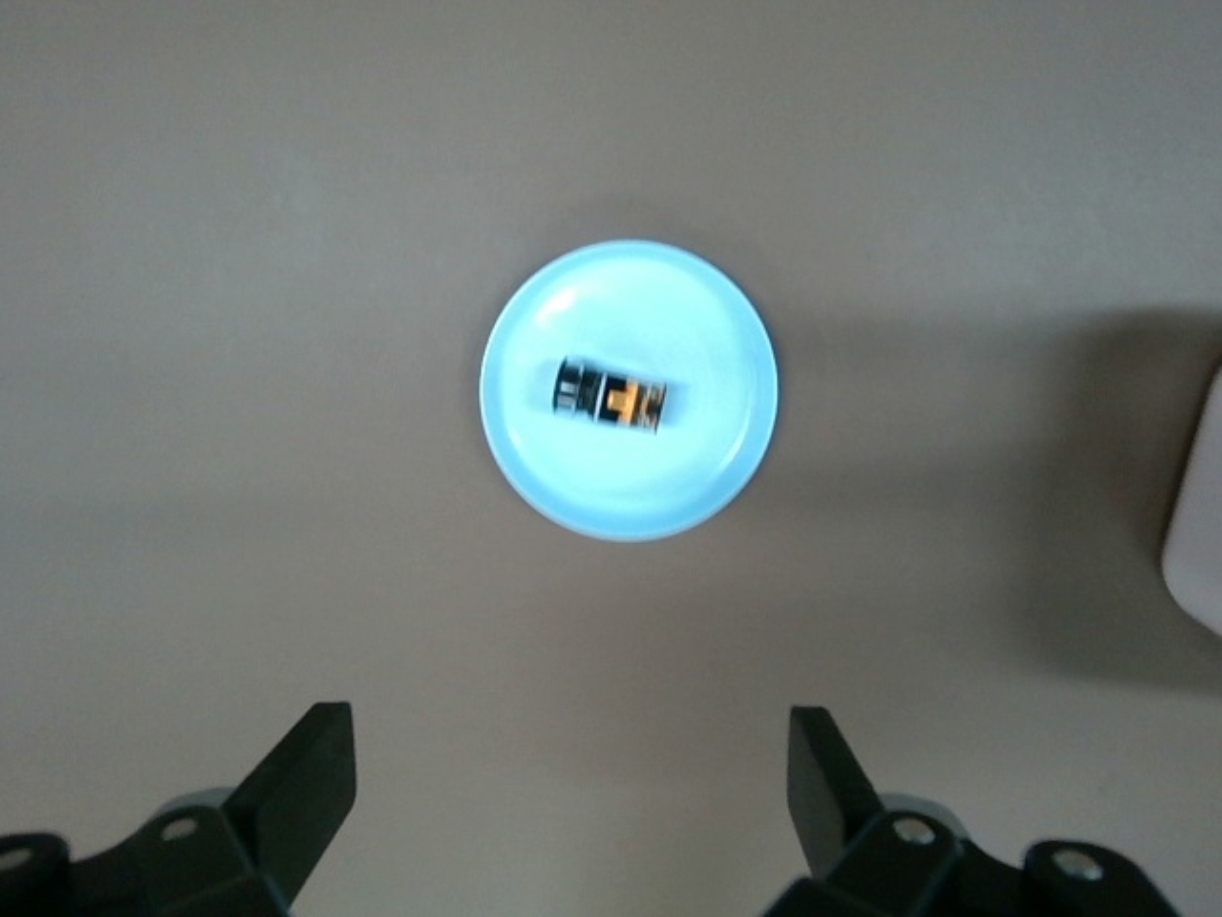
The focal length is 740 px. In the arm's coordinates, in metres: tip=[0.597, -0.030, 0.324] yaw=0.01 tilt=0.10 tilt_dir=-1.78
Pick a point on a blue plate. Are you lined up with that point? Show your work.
Blue plate: pixel (642, 310)
Where the gripper would land: (612, 468)
Error right in the image ~ 0.021 m
Error up in the image ~ 0.102 m
Image right, in the arm's axes = (cos(yaw), sin(yaw)) = (cos(0.01), sin(0.01)) = (1.000, 0.010)
Image up, in the arm's axes = (-sin(yaw), cos(yaw)) = (-0.010, 1.000)
Move = error right * image right + error up * image up = 0.021 * (1.000, 0.010) + 0.102 * (-0.010, 1.000) = (0.020, 0.102) m
New position = tip + move = (0.597, -0.030) + (0.020, 0.102) = (0.617, 0.072) m
Distance to move = sqrt(0.020**2 + 0.102**2) = 0.104 m
Lined up (within 0.02 m)? 0.104 >= 0.02, so no
